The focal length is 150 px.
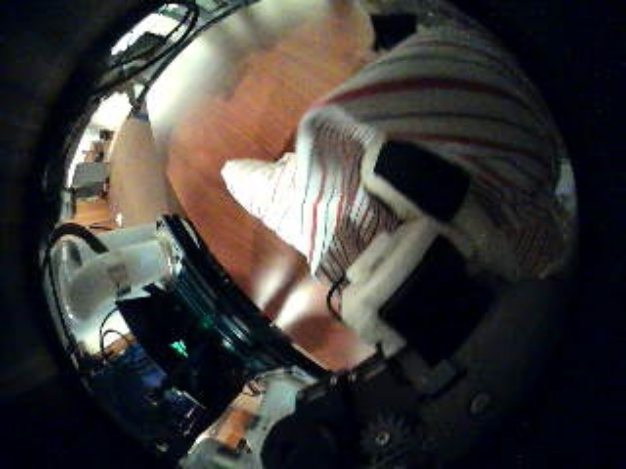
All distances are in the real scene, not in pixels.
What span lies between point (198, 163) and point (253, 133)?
9.1 centimetres

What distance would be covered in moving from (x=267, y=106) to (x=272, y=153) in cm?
6.2

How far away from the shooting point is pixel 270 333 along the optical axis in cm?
28.4

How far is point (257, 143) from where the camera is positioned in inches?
5.55

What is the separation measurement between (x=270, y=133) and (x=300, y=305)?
19.6cm

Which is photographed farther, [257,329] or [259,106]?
[257,329]

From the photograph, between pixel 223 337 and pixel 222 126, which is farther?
pixel 223 337

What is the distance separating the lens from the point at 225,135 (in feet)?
0.480

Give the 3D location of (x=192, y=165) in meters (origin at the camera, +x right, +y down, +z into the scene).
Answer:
(-0.161, -0.092, 0.162)

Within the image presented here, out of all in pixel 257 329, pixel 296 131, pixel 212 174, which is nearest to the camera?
pixel 296 131

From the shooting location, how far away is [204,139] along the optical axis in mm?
153

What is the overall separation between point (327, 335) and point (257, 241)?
14.6 centimetres

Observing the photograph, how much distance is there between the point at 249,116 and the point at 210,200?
11.3 centimetres

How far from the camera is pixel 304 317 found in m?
0.164

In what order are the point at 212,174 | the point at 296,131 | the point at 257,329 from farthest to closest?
the point at 257,329 → the point at 212,174 → the point at 296,131

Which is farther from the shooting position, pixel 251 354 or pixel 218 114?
pixel 251 354

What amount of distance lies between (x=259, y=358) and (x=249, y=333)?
0.090 m

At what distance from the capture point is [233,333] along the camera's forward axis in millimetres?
270

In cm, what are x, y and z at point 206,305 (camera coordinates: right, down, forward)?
(-23.1, 17.1, 27.1)

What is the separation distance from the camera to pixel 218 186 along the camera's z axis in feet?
0.518

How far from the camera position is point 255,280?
0.553 feet

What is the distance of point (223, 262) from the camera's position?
0.571 feet

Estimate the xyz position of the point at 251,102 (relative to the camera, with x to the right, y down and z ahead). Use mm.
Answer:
(-68, -155, 134)
